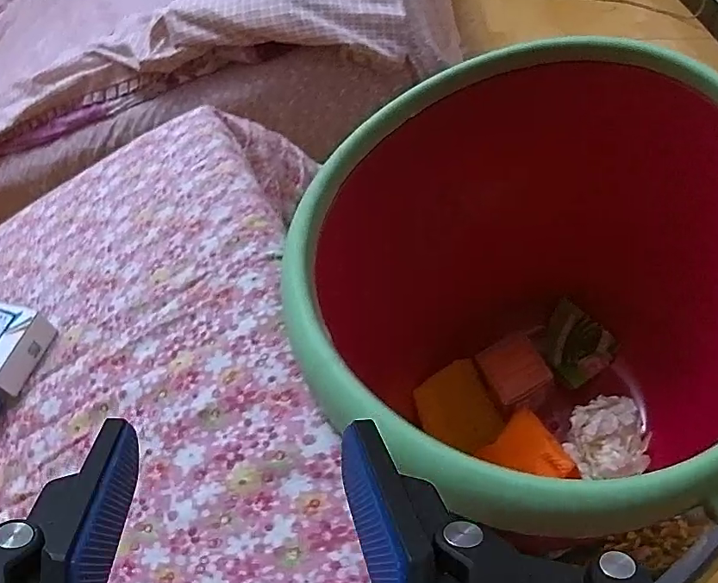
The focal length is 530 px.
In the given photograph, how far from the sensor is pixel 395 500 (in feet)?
0.29

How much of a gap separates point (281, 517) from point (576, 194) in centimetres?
26.4

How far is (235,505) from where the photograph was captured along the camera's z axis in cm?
18.0

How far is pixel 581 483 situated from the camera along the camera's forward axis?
140 mm

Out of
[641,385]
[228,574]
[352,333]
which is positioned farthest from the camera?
[641,385]

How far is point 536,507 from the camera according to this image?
0.465 feet

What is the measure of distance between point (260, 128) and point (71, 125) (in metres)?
0.52

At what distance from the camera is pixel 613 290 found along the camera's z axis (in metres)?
0.38

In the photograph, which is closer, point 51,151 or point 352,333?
point 352,333

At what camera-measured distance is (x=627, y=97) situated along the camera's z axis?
0.837 ft

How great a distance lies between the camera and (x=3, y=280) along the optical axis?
32.7 cm

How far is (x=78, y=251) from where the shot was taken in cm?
31.7

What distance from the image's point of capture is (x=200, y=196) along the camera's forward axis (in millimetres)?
309

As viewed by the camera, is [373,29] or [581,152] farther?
[373,29]

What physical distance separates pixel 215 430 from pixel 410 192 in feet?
0.55

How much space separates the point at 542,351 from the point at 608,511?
28.4 centimetres

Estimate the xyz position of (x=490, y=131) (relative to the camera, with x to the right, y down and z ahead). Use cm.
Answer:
(8.0, -9.1, 29.6)

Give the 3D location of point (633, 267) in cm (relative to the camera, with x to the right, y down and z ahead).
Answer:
(19.9, -1.7, 34.5)

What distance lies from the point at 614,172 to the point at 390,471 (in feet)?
0.89

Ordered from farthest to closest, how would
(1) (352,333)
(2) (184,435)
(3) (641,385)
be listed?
(3) (641,385) → (1) (352,333) → (2) (184,435)

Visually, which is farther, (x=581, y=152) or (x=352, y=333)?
(x=581, y=152)

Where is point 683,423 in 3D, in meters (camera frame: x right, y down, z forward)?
(0.228, 0.086, 0.310)
